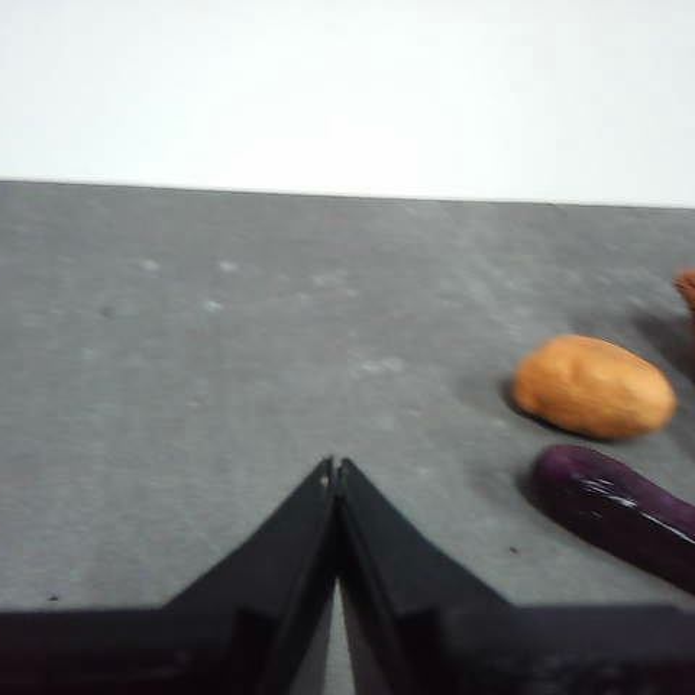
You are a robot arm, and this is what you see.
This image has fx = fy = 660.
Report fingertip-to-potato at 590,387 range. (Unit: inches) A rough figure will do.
12 inches

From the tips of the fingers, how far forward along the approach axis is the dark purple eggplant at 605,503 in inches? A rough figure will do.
7 inches

